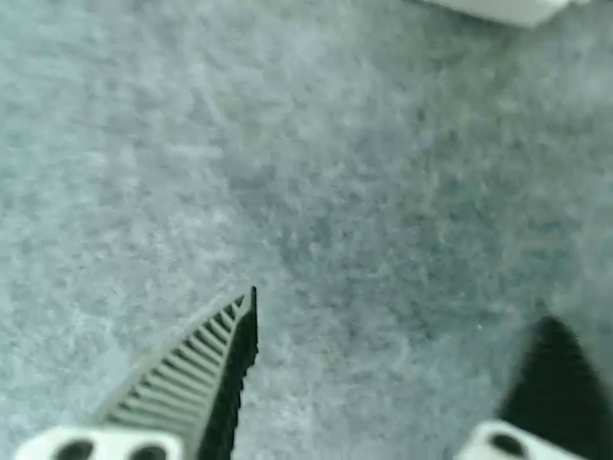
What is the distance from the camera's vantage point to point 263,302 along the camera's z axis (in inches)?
5.38

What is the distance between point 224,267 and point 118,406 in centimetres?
5.9

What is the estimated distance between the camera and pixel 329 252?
0.13 m

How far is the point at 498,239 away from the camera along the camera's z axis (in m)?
0.13

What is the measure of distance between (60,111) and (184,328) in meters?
0.08

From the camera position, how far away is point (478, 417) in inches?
5.44

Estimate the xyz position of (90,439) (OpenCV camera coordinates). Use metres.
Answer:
(-0.036, 0.035, 0.072)

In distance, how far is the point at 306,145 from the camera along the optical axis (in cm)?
13.1

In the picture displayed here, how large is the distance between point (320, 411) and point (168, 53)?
0.12 meters

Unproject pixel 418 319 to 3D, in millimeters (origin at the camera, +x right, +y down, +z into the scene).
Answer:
(35, 28, 135)

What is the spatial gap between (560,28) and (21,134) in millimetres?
164

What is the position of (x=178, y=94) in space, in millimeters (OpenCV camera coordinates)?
(-38, -41, 131)

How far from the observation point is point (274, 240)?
0.13 metres

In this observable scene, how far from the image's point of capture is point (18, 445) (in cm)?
14.7

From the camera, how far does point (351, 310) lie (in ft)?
0.45

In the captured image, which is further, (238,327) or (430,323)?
(430,323)

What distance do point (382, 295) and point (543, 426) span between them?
0.06 meters

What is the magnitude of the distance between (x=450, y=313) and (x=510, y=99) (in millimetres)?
66

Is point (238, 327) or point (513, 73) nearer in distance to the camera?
point (238, 327)

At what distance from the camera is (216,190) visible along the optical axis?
0.438ft
